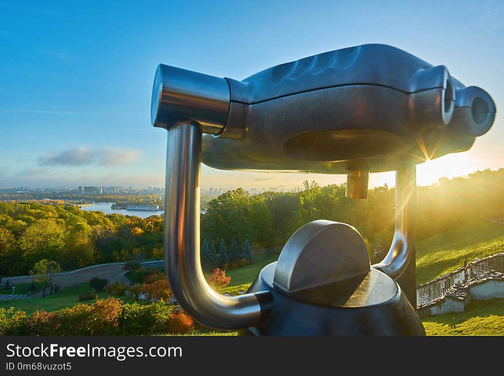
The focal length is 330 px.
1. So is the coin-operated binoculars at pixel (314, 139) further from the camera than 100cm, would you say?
no
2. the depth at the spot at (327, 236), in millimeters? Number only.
577
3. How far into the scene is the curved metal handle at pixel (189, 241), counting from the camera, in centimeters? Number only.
51.6
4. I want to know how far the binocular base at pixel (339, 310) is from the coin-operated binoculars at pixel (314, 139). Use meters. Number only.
0.278
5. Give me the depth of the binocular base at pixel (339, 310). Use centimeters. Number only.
52.8
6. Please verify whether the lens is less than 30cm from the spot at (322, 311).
no
